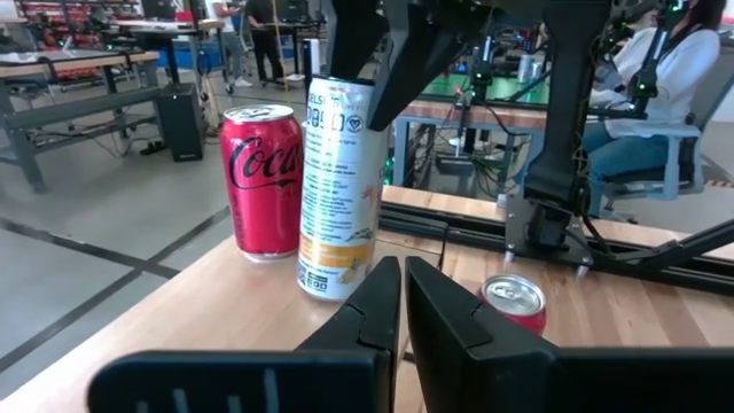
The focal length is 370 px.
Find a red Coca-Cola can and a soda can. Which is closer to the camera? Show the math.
Red Coca-Cola can: at (260, 142), depth ~ 28.2 cm
Soda can: at (345, 150), depth ~ 23.6 cm
Comparison: 23.6 < 28.2
Answer: soda can
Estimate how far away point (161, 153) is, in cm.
339.9
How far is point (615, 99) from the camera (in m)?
1.597
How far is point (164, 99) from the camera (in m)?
3.117
